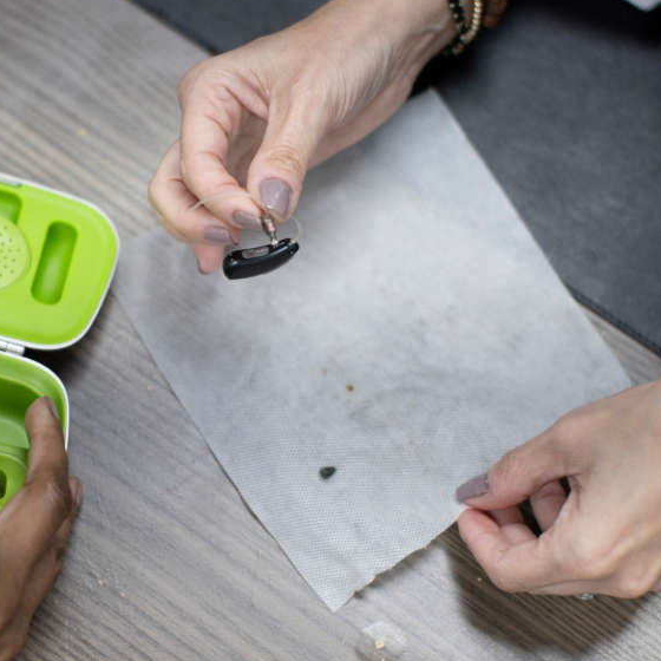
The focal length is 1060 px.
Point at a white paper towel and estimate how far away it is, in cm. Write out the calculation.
Location: (370, 348)
Edge pixels: (230, 476), (518, 221)
Apparent span = sqrt((518 - 230)^2 + (476 - 221)^2) = 385 px
Physical span: about 14.9 cm
Distance = focal length * physical span / apparent span = 1060 * 14.9 / 385 = 41.0 cm
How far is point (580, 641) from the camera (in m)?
0.383
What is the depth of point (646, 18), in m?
0.449
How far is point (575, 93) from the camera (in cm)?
44.0
